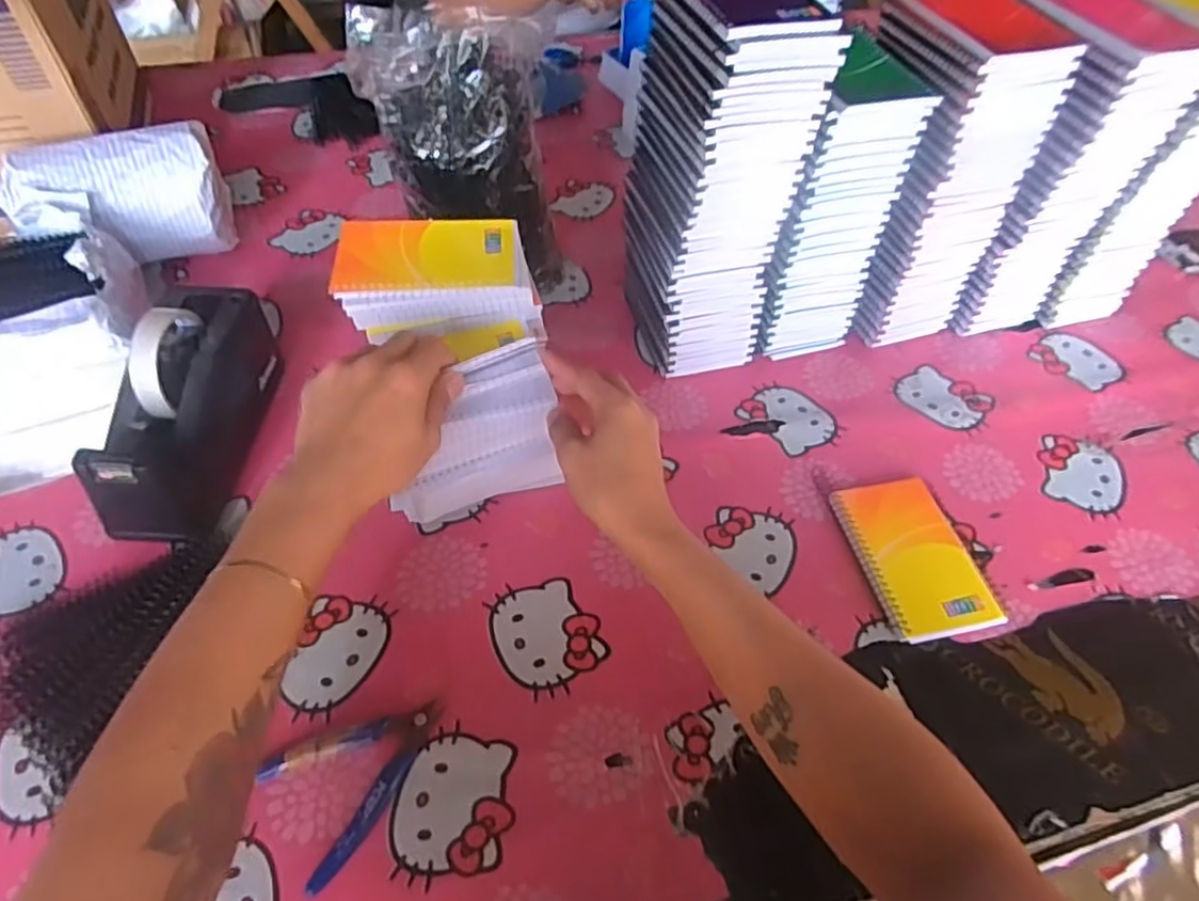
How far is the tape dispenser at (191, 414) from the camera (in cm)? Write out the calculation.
Opposite edges: (243, 289), (124, 540)
Physical size ≈ 21.9 cm
Size in pixels = sqrt((243 - 124)^2 + (540 - 289)^2) = 278 px
Focal length ≈ 730 px
Depth = focal length * physical size / size in pixels = 730 * 21.9 / 278 = 57.5 cm
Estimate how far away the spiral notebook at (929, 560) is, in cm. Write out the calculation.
Opposite edges: (873, 484), (957, 636)
Physical size ≈ 13.5 cm
Size in pixels = sqrt((957 - 873)^2 + (636 - 484)^2) = 174 px
Depth = focal length * physical size / size in pixels = 730 * 13.5 / 174 = 56.6 cm
